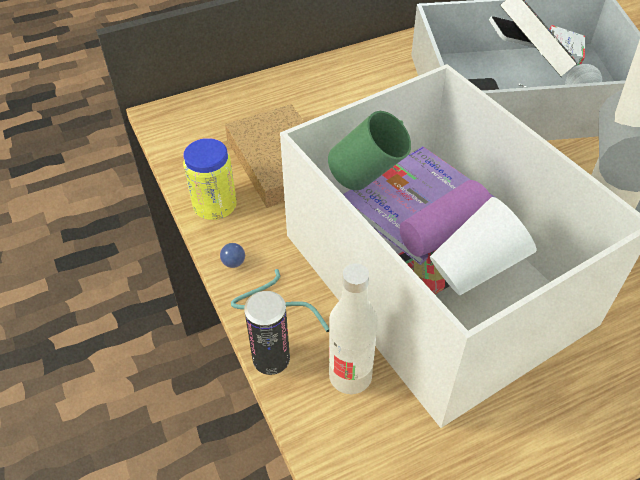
Euclidean distance the book at pixel x=539, y=35 to point x=213, y=145 = 61.0 cm
point x=133, y=252 rearward offset from the book at pixel x=539, y=35 = 98.1 cm
camera-to-can at pixel x=268, y=332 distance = 84.9 cm
the mug at pixel x=364, y=154 or point x=424, y=141 farther away = point x=424, y=141
distance from camera to point x=227, y=132 = 123.0 cm
